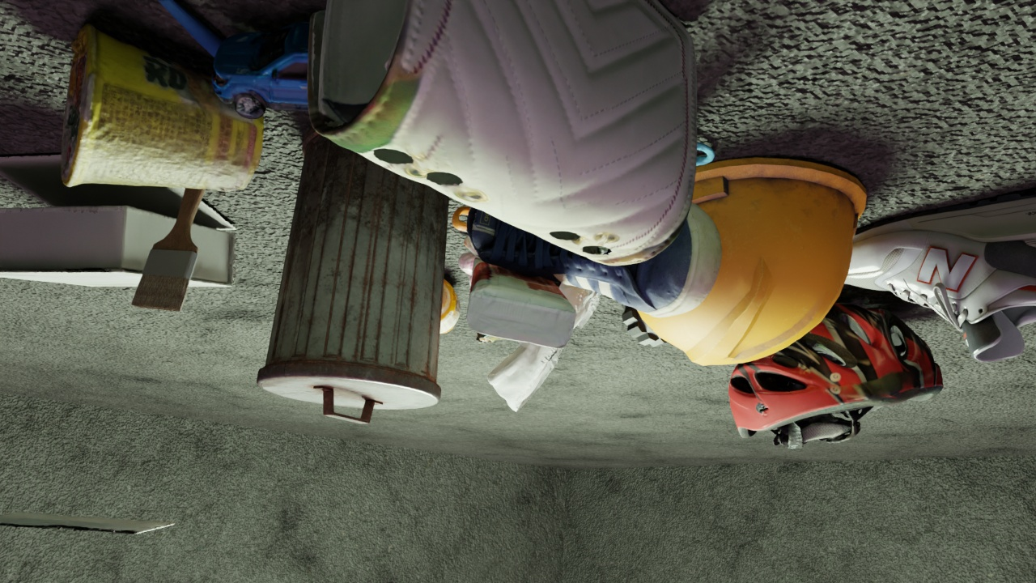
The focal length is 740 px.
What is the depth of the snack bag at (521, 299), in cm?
62.3
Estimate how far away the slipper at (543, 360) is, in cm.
87.7
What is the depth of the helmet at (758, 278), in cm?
65.6
